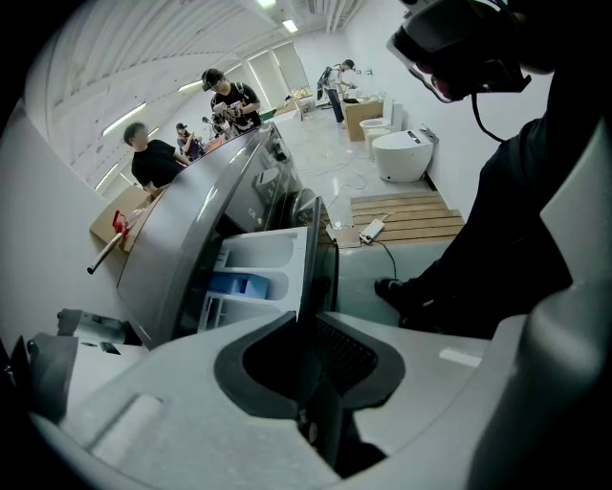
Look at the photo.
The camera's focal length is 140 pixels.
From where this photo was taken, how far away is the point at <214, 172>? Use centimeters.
28.1 centimeters
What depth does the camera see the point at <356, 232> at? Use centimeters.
116.9 centimeters
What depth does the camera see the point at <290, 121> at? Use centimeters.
242.0 centimeters
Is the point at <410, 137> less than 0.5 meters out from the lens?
no
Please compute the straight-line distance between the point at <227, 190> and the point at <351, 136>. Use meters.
2.815 meters
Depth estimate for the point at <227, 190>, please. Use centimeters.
20.8 centimeters
